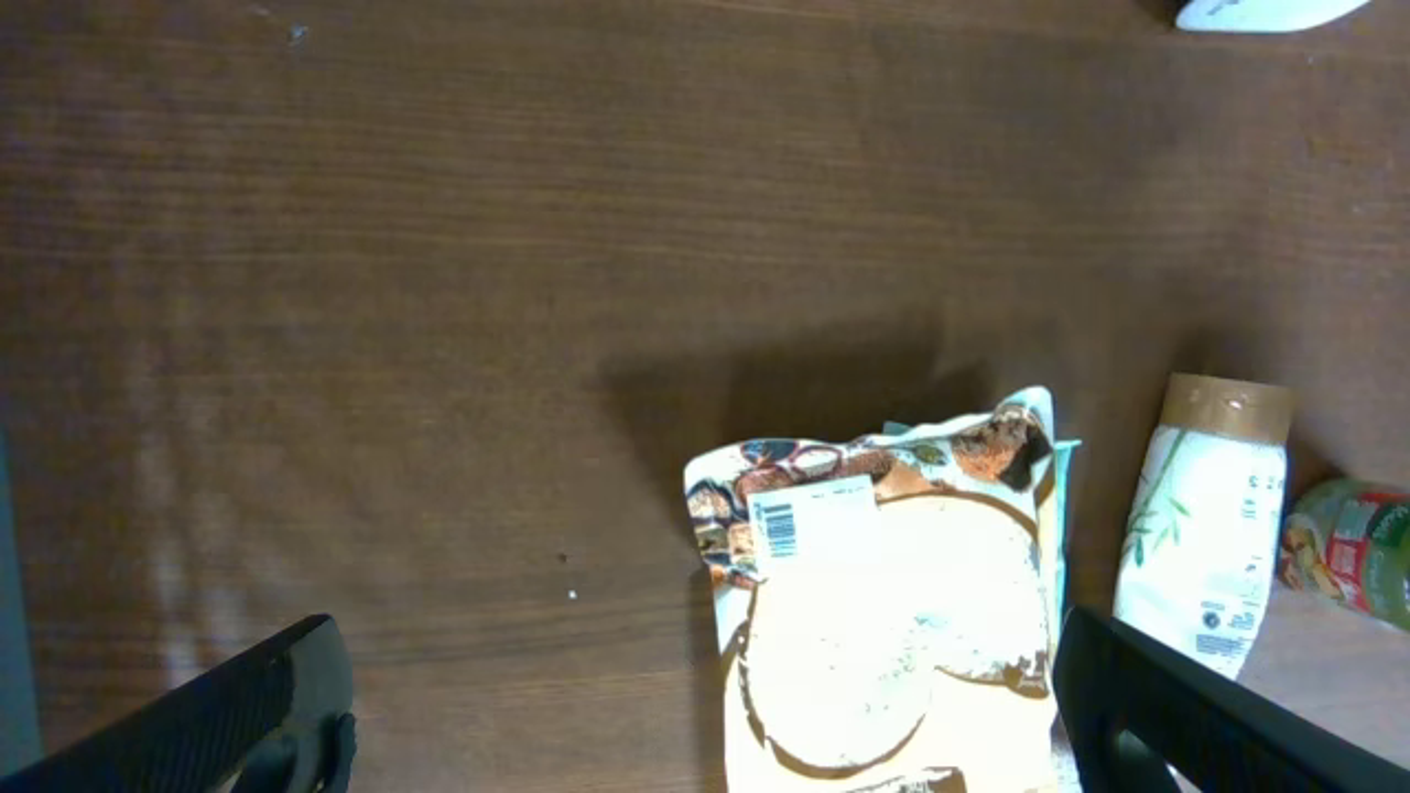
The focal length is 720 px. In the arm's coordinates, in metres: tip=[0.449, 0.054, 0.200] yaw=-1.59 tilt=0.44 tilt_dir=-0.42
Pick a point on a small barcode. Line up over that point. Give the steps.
Small barcode: at (776, 516)
Going straight down, the gripper lands at: (611, 453)
Gap right in the picture ≈ 0.061 m
Gap up in the picture ≈ -0.021 m
Picture right, in the arm's axes = (cos(yaw), sin(yaw)) = (cos(-1.59), sin(-1.59)) = (-0.019, -1.000)
Picture up, in the arm's axes = (-sin(yaw), cos(yaw)) = (1.000, -0.019)
Move = gap right × picture right + gap up × picture up = 0.061 × (-0.019, -1.000) + (-0.021) × (1.000, -0.019) = (-0.022, -0.061) m
Target = tip + move = (0.449, 0.054) + (-0.022, -0.061) = (0.427, -0.007) m
Distance to move = √((-0.022)² + (-0.061)²) = 0.065 m
Lined up before the move (within 0.02 m)? 0.065 ≥ 0.02, so no
